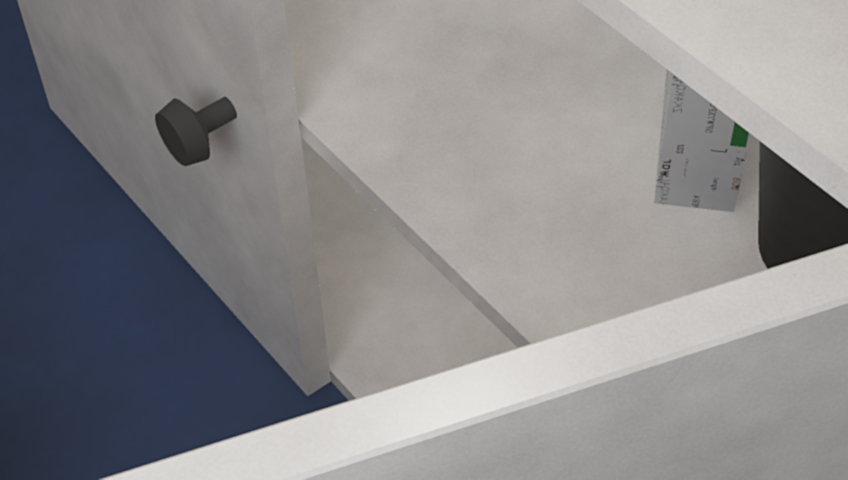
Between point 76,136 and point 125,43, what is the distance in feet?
0.58

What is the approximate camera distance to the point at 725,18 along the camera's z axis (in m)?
0.37

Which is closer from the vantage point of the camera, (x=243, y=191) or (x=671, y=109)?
(x=671, y=109)

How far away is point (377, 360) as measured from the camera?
731mm

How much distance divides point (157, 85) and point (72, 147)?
18.8 centimetres

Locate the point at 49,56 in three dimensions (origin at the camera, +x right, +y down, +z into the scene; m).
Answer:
(-0.199, -0.098, 0.798)

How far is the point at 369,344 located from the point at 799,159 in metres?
0.41

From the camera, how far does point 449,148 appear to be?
0.58 metres

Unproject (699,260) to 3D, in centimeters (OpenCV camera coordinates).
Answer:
(10.0, 0.7, 54.4)

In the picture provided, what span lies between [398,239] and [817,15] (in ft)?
1.40

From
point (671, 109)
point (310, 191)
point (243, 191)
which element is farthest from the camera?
point (310, 191)

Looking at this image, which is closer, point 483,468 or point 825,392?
point 483,468

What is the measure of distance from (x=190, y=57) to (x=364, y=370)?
19.1 centimetres

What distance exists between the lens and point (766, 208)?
517 mm

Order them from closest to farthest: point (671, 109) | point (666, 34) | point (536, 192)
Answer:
point (666, 34) < point (671, 109) < point (536, 192)

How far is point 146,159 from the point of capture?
2.447 feet

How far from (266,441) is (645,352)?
79 mm

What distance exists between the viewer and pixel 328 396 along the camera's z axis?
0.73 meters

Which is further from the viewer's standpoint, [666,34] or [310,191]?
[310,191]

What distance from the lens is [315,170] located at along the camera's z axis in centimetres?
81.1

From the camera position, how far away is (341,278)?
764mm

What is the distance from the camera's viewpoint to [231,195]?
0.66 meters

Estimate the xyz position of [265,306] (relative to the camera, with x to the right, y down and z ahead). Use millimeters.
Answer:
(-75, 31, 708)
